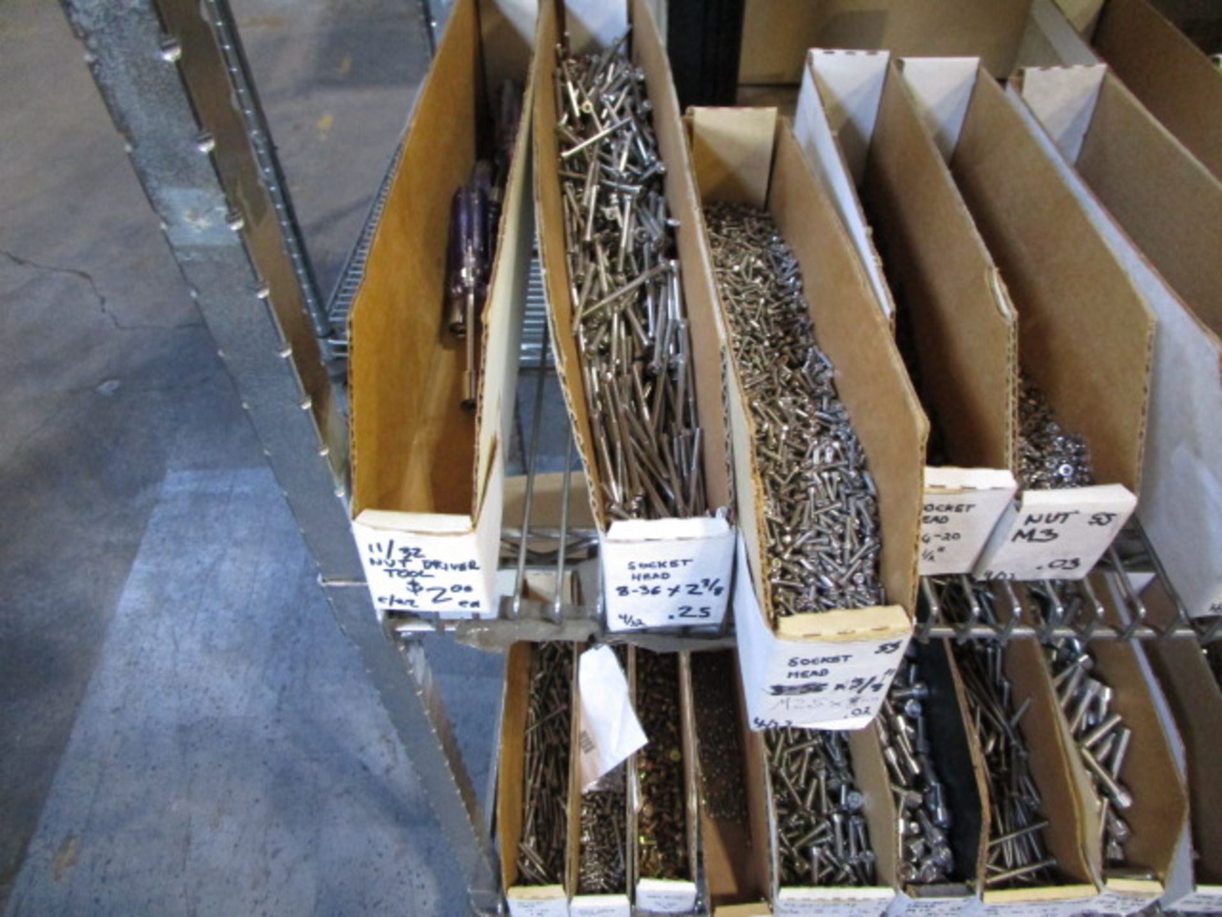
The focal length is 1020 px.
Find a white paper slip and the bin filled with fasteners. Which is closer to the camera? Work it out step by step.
White paper slip: pixel (815, 663), depth ≈ 49.1 cm
Bin filled with fasteners: pixel (808, 432), depth ≈ 64.9 cm
Depths: 49.1 < 64.9
Answer: white paper slip
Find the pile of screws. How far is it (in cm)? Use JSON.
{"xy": [628, 290], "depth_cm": 77.1}
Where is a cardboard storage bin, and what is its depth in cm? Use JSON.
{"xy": [877, 412], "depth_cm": 58.4}
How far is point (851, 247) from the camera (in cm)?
63.4
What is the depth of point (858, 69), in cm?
79.9
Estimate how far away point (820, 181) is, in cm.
74.4
